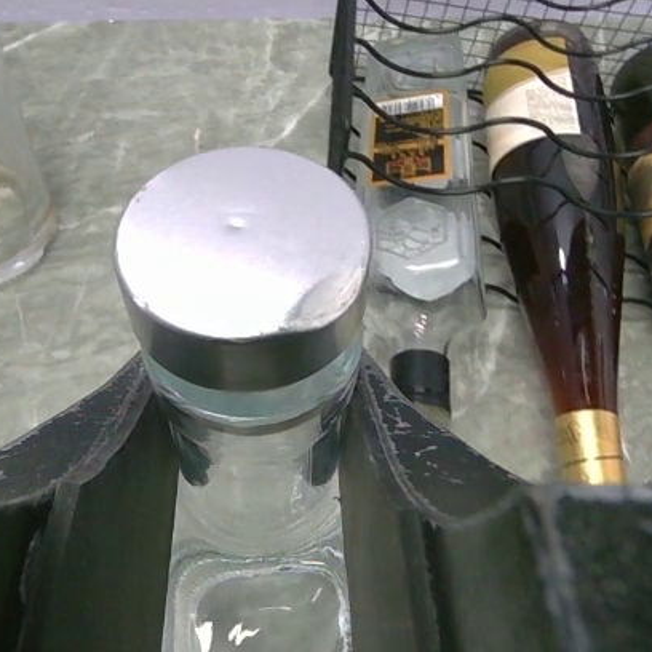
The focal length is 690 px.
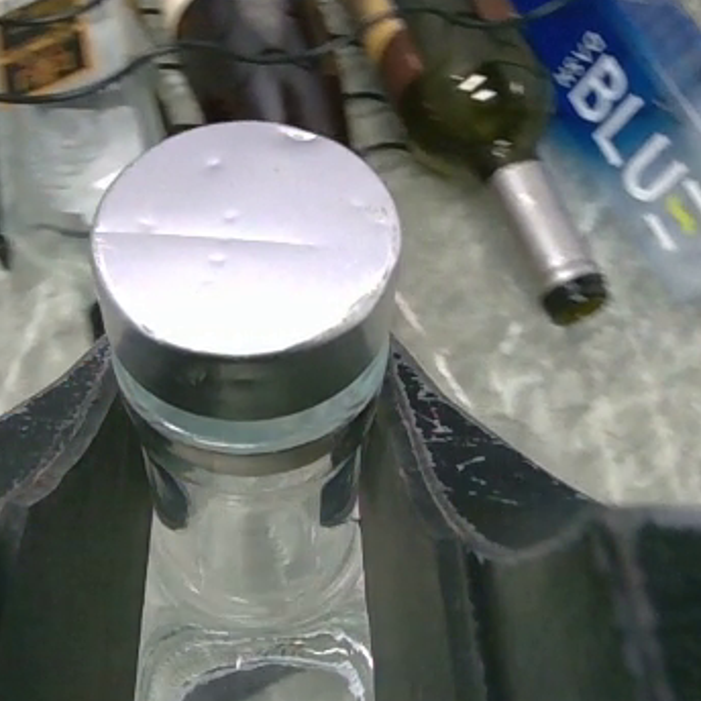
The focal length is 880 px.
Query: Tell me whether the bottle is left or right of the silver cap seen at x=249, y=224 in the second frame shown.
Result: Right.
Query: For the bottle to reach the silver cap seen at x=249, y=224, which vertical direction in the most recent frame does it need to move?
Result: Down.
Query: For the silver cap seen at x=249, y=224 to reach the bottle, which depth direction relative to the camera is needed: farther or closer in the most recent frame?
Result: Farther.
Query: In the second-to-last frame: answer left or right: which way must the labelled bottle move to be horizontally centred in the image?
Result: Left.
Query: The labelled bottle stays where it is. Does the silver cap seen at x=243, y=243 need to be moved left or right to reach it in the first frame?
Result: Right.
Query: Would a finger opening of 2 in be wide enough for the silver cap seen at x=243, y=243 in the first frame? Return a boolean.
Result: True
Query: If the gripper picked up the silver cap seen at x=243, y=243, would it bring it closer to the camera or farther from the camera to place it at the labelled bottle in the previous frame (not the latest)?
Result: Farther.
